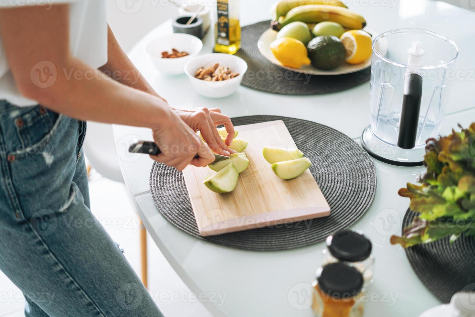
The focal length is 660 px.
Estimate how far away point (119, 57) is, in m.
1.139
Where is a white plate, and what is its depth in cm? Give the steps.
Pixel: (305, 68)
Edges: (257, 45), (370, 65)
Apparent size = √((370 − 257)² + (65 − 45)²) = 115 px
Real size ≈ 23.6 cm
Depth = focal length × real size ÷ apparent size = 660 × 23.6 ÷ 115 = 135.4 cm
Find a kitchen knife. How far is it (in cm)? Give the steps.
Pixel: (156, 151)
Edges: (130, 146), (228, 158)
Apparent size = √((228 − 130)² + (158 − 146)²) = 99 px
Real size ≈ 15.3 cm
Depth = focal length × real size ÷ apparent size = 660 × 15.3 ÷ 99 = 102.0 cm
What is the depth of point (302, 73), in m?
1.384
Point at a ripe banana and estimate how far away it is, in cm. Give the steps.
Pixel: (324, 16)
Edges: (280, 17), (365, 20)
Apparent size = √((365 − 280)² + (20 − 17)²) = 85 px
Real size ≈ 18.2 cm
Depth = focal length × real size ÷ apparent size = 660 × 18.2 ÷ 85 = 141.3 cm
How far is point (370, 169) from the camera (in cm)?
110.5
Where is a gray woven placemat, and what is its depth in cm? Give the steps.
Pixel: (327, 170)
Edges: (159, 210), (374, 172)
Apparent size = √((374 − 159)² + (210 − 172)²) = 218 px
Real size ≈ 35.6 cm
Depth = focal length × real size ÷ apparent size = 660 × 35.6 ÷ 218 = 107.8 cm
